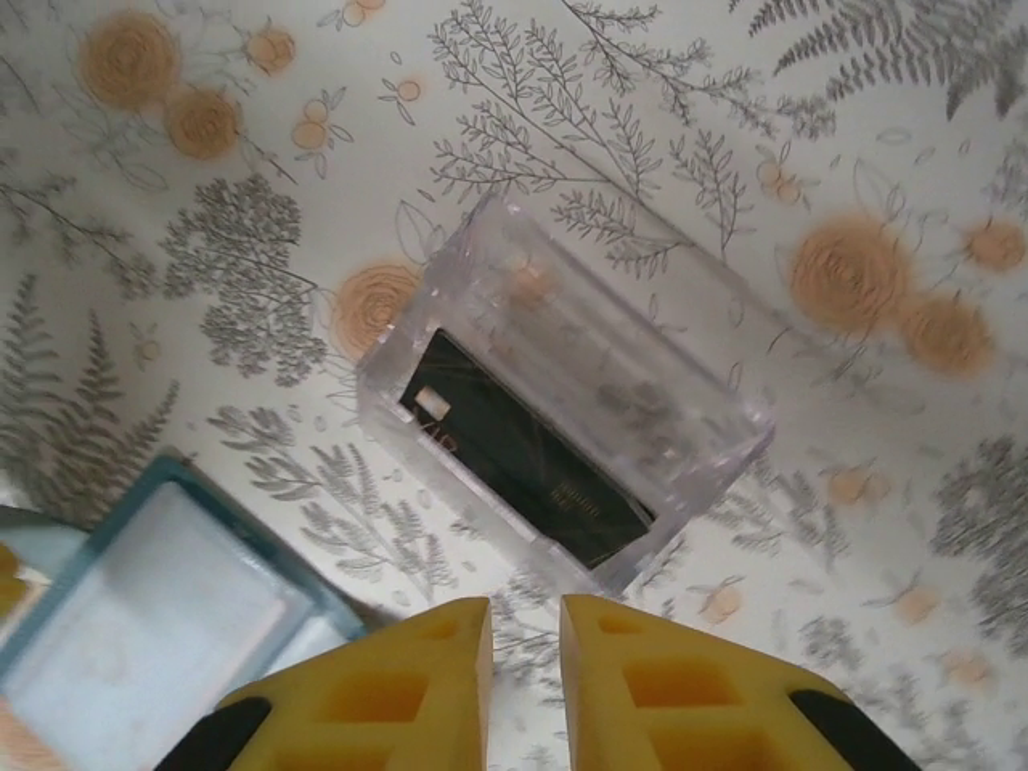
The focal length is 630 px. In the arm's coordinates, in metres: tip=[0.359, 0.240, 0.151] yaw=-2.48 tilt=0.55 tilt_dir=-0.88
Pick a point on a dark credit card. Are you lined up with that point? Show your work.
Dark credit card: pixel (530, 450)
Going straight down, the gripper lands at: (528, 538)
Error right in the image ≈ 0.001 m
Error up in the image ≈ 0.026 m
Image right, in the arm's axes = (cos(yaw), sin(yaw)) = (cos(-2.48), sin(-2.48)) = (-0.789, -0.614)
Image up, in the arm's axes = (-sin(yaw), cos(yaw)) = (0.614, -0.789)
Move = error right * image right + error up * image up = 0.001 * (-0.789, -0.614) + 0.026 * (0.614, -0.789) = (0.015, -0.021) m
Target = tip + move = (0.359, 0.240) + (0.015, -0.021) = (0.374, 0.219) m
Distance to move = sqrt(0.015^2 + (-0.021)^2) = 0.026 m
Lined up (within 0.02 m)? 0.026 >= 0.02, so no
